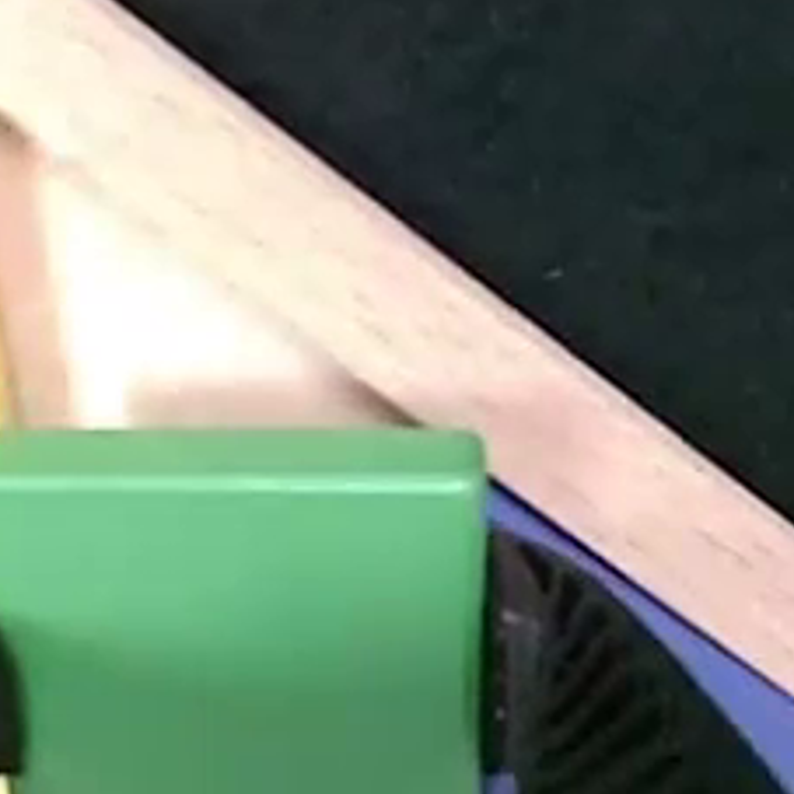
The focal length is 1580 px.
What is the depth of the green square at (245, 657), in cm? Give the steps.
Real size ≈ 3.6 cm
Edges: (12, 657), (477, 657)
Apparent size = 477 − 12 = 465 px
Depth = focal length × real size / apparent size = 1580 × 3.6 / 465 = 12.2 cm
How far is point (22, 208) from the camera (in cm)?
13.0
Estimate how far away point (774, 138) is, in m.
0.126
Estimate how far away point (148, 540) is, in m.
0.118
